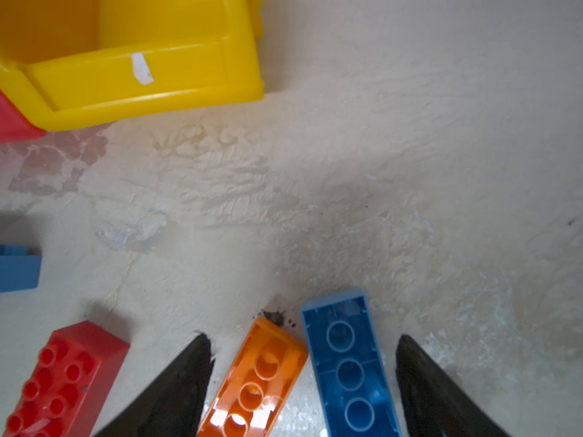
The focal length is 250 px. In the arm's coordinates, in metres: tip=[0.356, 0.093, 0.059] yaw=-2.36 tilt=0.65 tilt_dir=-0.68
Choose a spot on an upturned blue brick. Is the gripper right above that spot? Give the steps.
Upturned blue brick: at (351, 367)
Where the gripper would land: (308, 337)
Gap right in the image ≈ 0.021 m
Gap up in the image ≈ -0.013 m
Image right, in the arm's axes = (cos(yaw), sin(yaw)) = (cos(-2.36), sin(-2.36)) = (-0.710, -0.704)
Image up, in the arm's axes = (-sin(yaw), cos(yaw)) = (0.704, -0.710)
Move = gap right × image right + gap up × image up = 0.021 × (-0.710, -0.704) + (-0.013) × (0.704, -0.710) = (-0.024, -0.006) m
Goal = tip + move = (0.356, 0.093) + (-0.024, -0.006) = (0.332, 0.087) m
Length of the move = √((-0.024)² + (-0.006)²) = 0.025 m
Lined up (within 0.02 m)? 0.025 ≥ 0.02, so no
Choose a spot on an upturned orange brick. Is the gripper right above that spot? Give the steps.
Upturned orange brick: at (257, 378)
Where the gripper would land: (308, 337)
Gap right in the image ≈ -0.028 m
Gap up in the image ≈ -0.023 m
Image right, in the arm's axes = (cos(yaw), sin(yaw)) = (cos(-2.36), sin(-2.36)) = (-0.710, -0.704)
Image up, in the arm's axes = (-sin(yaw), cos(yaw)) = (0.704, -0.710)
Move = gap right × image right + gap up × image up = -0.028 × (-0.710, -0.704) + (-0.023) × (0.704, -0.710) = (0.004, 0.036) m
Goal = tip + move = (0.356, 0.093) + (0.004, 0.036) = (0.360, 0.129) m
Length of the move = √(0.004² + 0.036²) = 0.036 m
Lined up (within 0.02 m)? 0.036 ≥ 0.02, so no
